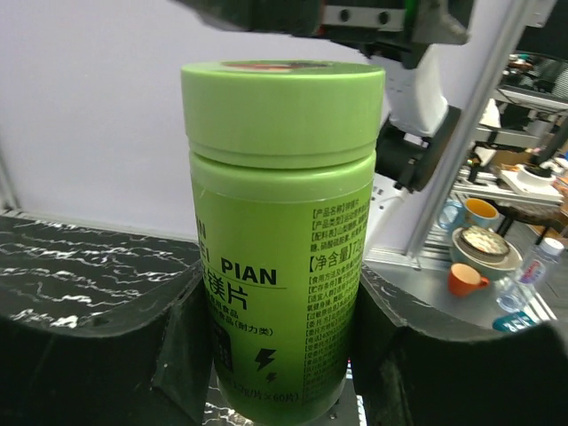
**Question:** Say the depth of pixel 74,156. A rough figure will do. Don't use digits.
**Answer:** seventy-nine centimetres

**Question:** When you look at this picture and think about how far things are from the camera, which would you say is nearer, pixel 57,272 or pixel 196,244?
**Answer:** pixel 57,272

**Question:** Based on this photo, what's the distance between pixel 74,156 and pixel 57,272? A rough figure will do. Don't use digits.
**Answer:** twenty-seven centimetres

